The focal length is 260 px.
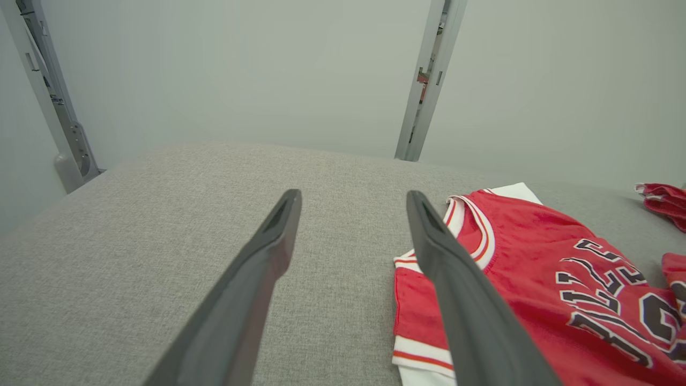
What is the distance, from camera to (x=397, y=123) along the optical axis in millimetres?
748

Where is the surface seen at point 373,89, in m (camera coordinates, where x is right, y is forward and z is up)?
(0.082, 0.699, 0.256)

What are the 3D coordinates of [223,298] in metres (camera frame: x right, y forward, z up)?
(-0.029, 0.063, -0.028)

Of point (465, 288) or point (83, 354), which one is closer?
point (465, 288)

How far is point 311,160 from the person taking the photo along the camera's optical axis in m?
0.425

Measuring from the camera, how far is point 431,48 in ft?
2.127

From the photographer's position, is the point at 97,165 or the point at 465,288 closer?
the point at 465,288

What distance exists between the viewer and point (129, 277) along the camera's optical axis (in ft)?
0.692

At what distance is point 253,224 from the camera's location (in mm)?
275

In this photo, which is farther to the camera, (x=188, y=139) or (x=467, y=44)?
(x=188, y=139)

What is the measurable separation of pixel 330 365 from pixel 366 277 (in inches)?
3.07

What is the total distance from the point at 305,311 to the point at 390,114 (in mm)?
628

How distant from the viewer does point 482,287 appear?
6.4cm

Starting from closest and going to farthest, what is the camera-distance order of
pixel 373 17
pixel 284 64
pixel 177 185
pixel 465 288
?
pixel 465 288 → pixel 177 185 → pixel 373 17 → pixel 284 64

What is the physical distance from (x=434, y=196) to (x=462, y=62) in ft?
1.562

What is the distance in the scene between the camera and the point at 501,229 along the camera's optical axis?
11.65 inches

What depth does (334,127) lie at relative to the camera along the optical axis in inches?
29.73

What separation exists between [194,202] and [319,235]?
15.2cm

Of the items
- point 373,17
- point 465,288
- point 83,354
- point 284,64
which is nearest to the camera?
point 465,288

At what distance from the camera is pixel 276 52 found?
65.6cm

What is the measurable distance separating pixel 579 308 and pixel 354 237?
19.9 cm

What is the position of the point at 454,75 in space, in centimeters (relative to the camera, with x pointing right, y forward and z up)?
(29.1, 67.9, 28.5)

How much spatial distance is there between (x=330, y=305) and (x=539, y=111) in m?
0.815
